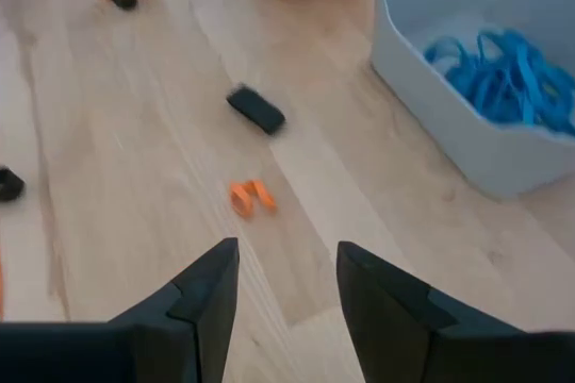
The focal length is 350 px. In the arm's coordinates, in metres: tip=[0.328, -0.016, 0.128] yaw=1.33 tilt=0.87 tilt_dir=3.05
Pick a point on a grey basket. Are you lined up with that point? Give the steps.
Grey basket: at (510, 159)
Where the gripper would land if lowered vertically: (310, 319)
Gap right in the image ≈ 0.130 m
Gap up in the image ≈ 0.084 m
Image right, in the arm's axes = (cos(yaw), sin(yaw)) = (cos(1.33), sin(1.33)) = (0.238, 0.971)
Image up, in the arm's axes = (-sin(yaw), cos(yaw)) = (-0.971, 0.238)
Move = gap right × image right + gap up × image up = 0.130 × (0.238, 0.971) + 0.084 × (-0.971, 0.238) = (-0.051, 0.146) m
Goal = tip + move = (0.328, -0.016) + (-0.051, 0.146) = (0.277, 0.130) m
Length of the move = √((-0.051)² + 0.146²) = 0.155 m
Lined up (within 0.02 m)? 0.155 ≥ 0.02, so no
